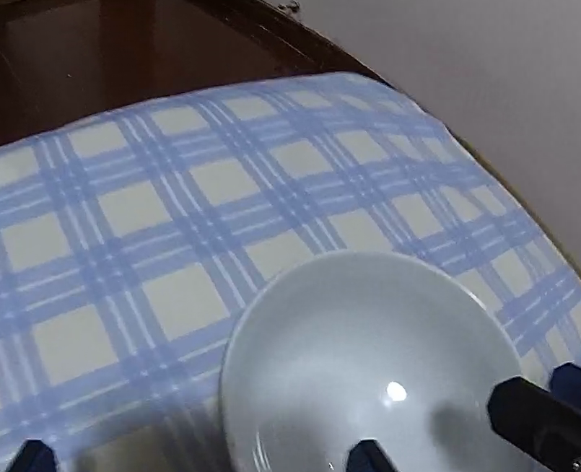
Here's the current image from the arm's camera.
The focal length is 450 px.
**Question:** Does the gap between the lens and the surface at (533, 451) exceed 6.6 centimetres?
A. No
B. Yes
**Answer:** B

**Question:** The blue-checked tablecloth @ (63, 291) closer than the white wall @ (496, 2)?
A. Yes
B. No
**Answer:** A

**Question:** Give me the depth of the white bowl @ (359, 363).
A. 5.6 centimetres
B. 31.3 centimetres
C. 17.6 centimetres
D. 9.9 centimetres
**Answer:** C

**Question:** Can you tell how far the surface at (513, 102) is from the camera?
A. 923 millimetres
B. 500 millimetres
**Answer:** A

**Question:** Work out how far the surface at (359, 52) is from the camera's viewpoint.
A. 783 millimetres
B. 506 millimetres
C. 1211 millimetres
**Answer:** C

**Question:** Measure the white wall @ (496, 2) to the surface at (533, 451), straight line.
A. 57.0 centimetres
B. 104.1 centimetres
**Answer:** B

